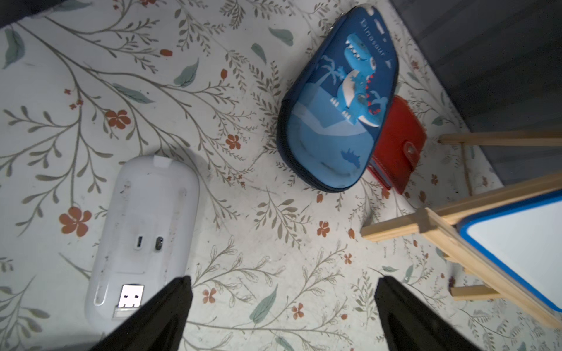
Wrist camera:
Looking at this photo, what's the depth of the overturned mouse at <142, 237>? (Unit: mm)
132
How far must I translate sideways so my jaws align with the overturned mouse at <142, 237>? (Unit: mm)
left by 92
